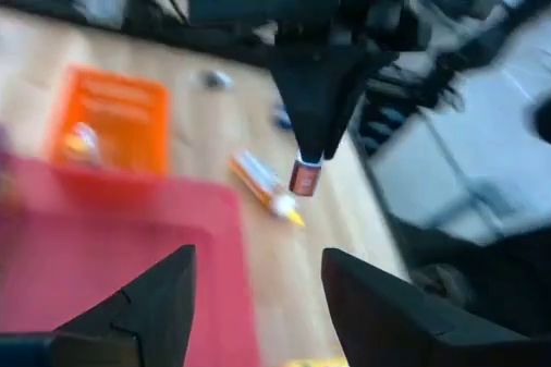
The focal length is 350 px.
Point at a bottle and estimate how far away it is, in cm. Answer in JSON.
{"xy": [258, 175], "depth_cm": 42.9}
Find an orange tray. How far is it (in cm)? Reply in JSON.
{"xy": [112, 101], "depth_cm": 43.3}
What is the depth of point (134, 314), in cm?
6.5
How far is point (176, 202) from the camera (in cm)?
36.4
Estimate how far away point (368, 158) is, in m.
0.57
